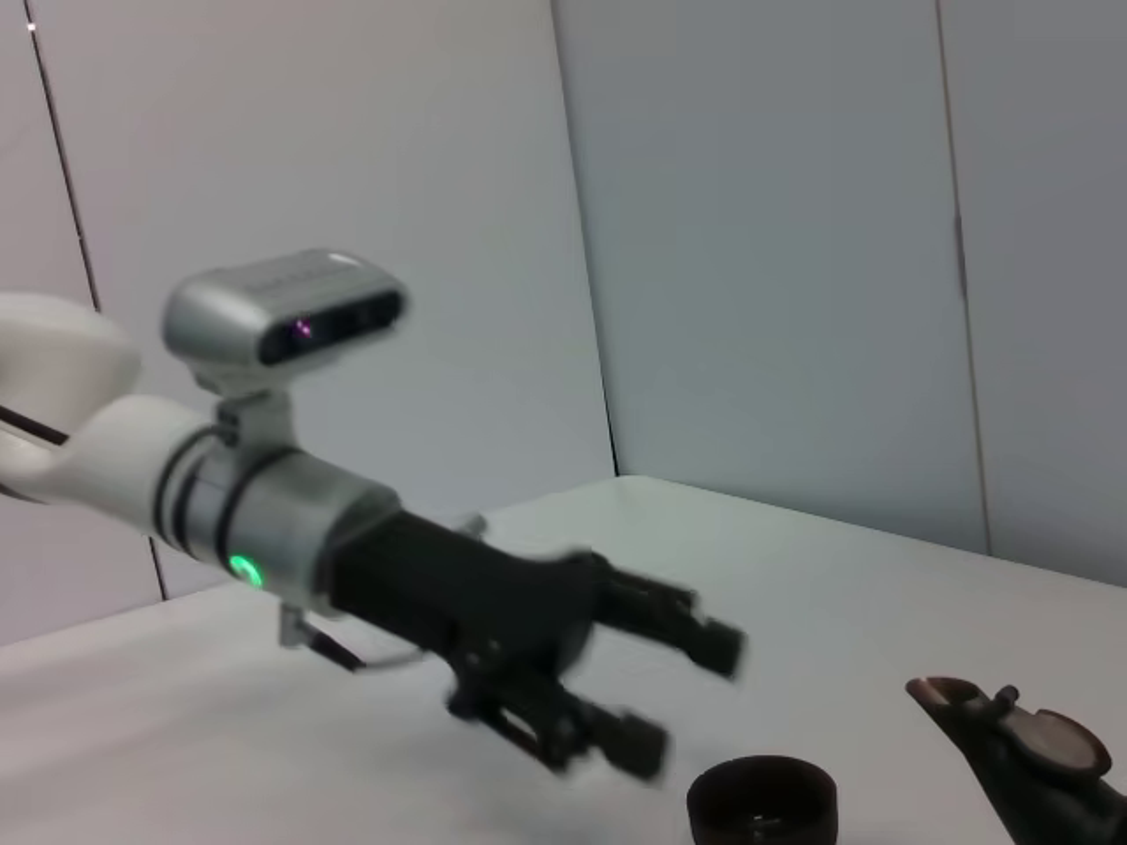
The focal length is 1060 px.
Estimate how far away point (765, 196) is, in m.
0.750
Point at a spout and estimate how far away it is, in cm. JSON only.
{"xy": [1022, 750], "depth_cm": 25.9}
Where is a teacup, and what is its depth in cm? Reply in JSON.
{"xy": [761, 801], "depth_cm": 38.0}
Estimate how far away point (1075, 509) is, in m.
0.606
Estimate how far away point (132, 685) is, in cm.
63.3
